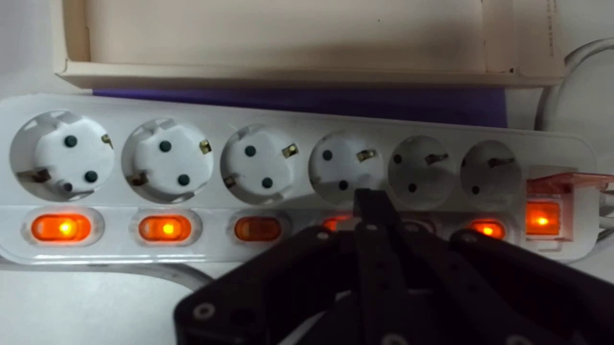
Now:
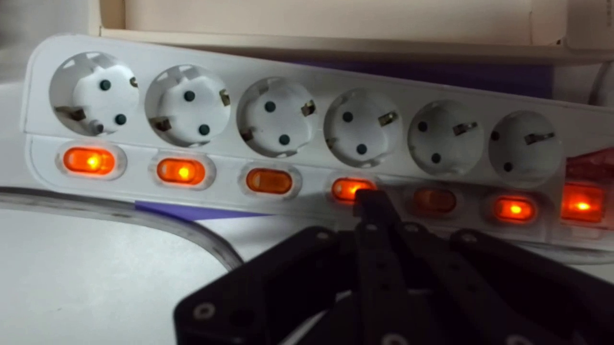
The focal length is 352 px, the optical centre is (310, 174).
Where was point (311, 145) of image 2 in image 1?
[296, 188]
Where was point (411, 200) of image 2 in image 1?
hidden
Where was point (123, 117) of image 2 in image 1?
[93, 173]
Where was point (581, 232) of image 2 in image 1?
[543, 244]
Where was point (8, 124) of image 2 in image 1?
out of view
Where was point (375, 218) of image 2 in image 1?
on the gripper
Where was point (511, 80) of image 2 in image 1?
[470, 105]
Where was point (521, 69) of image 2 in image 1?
[478, 94]
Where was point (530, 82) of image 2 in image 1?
[486, 106]
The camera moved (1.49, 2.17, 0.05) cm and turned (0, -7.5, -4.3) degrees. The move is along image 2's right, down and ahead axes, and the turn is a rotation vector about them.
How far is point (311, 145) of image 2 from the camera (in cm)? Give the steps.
In image 1: (296, 188)
Lens distortion: small
Corrected for the turn = (296, 188) rotated by (0, 7.5, 4.3) degrees = (341, 189)
Shift in y = 189 - 145 = 44 px
Pixels from centre = 189 - 174 = 15 px
Depth = (focal length * move down - pixels from centre * move ahead) / shift = (352 * 2.17 - 15 * 0.05) / 44 = (763.84 - 0.75) / 44 = 763.09 / 44 = 17.3 cm
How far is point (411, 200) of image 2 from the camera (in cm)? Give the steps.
In image 1: hidden, so can't triangulate
Estimated depth ≈ 17.7 cm
